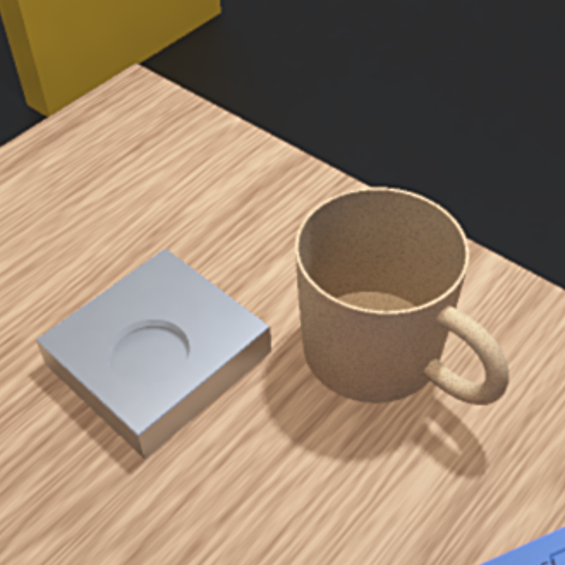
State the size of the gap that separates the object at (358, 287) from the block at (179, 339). 15 mm
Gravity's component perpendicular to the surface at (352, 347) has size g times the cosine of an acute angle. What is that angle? 87 degrees
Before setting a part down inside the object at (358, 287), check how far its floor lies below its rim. 71 mm
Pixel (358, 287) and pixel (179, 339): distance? 100 mm
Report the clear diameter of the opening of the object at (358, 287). 75 mm
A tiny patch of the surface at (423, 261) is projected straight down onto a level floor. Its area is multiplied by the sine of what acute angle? 3 degrees
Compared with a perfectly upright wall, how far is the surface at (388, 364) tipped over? 3 degrees
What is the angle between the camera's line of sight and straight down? 41 degrees
